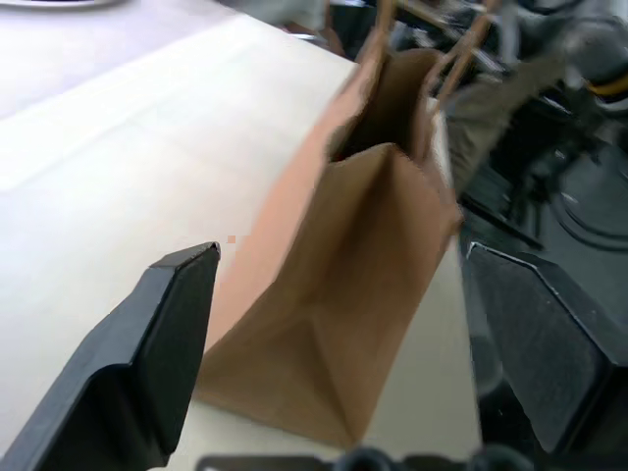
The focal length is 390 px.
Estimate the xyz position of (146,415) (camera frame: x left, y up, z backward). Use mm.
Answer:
(29, -30, -66)

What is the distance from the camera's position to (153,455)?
0.072 m

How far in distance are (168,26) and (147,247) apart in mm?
373

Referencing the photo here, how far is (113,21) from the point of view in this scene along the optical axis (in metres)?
0.434

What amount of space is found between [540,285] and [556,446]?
29 millimetres

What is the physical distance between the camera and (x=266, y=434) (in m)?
0.178

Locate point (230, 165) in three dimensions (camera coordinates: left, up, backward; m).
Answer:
(0.070, 0.061, -0.319)

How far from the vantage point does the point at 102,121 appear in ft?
0.987

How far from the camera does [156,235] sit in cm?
24.1

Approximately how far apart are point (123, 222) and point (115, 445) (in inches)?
7.86

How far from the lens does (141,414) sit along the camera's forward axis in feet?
0.214

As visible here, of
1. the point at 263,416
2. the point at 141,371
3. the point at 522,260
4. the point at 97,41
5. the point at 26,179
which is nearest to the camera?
the point at 141,371

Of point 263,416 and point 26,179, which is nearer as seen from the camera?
point 263,416

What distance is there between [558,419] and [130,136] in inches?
12.51

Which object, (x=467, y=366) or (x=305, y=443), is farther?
(x=467, y=366)

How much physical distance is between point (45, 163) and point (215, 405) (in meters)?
0.195

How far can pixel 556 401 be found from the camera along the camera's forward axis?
0.228 ft

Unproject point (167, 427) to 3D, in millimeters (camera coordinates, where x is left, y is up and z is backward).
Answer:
(27, -35, -71)

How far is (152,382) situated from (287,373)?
13.4cm

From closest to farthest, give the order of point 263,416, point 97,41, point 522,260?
1. point 522,260
2. point 263,416
3. point 97,41

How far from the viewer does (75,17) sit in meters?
0.408

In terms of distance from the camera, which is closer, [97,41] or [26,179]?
[26,179]

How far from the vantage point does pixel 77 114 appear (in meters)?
0.296
